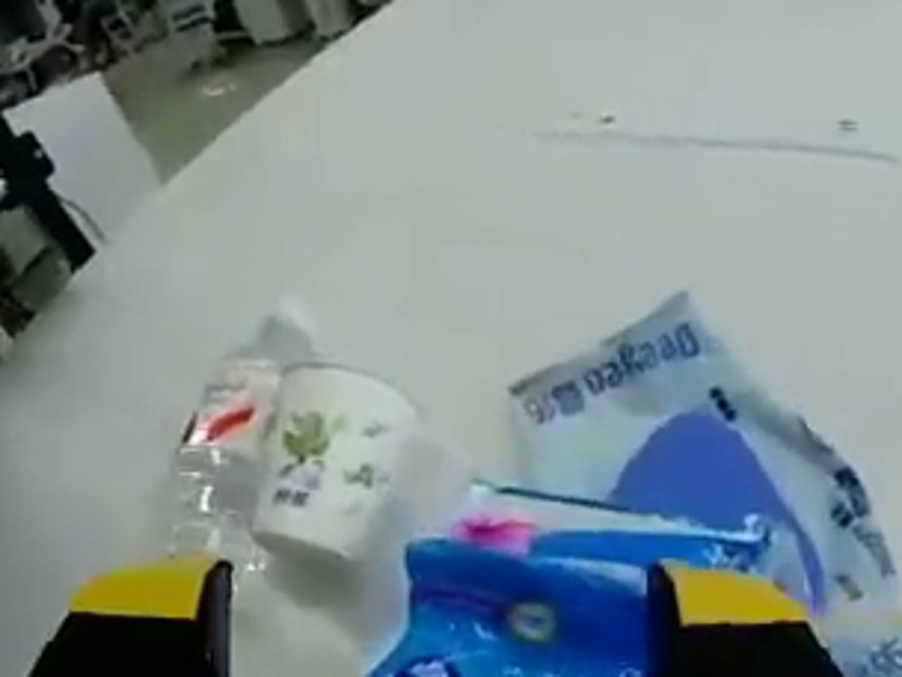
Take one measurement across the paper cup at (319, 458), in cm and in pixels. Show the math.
Actual size: about 6.1 cm
Edge pixels: (262, 442), (394, 480)
Apparent size = sqrt((394 - 262)^2 + (480 - 442)^2) = 137 px
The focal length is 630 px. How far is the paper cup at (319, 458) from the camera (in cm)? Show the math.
Distance = focal length * actual size / apparent size = 630 * 6.1 / 137 = 28.1 cm
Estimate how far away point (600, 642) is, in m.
0.180
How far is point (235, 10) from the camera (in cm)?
405.5
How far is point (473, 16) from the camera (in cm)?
80.4
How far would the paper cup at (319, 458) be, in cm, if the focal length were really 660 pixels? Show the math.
Distance = focal length * actual size / apparent size = 660 * 6.1 / 137 = 29.4 cm
